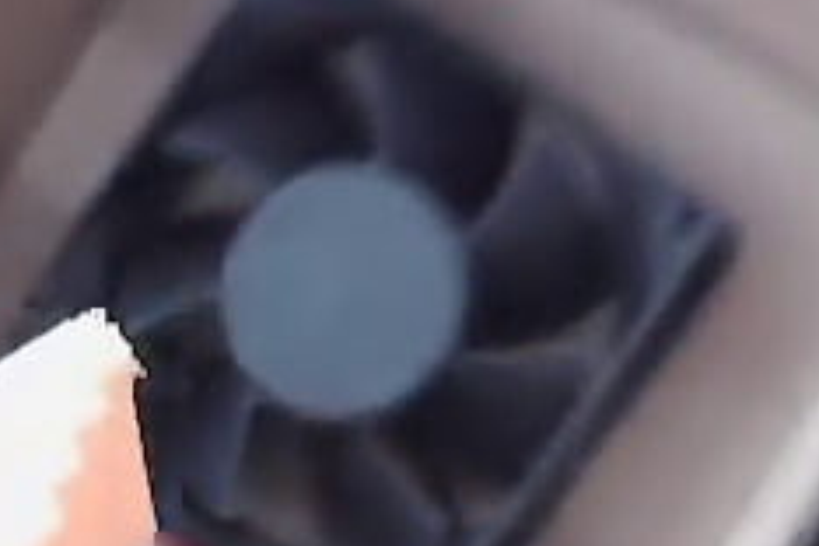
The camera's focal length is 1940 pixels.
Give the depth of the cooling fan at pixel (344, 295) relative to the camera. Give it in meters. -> 0.307 meters.
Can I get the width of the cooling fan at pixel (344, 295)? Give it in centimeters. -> 9.1 centimeters, roughly.
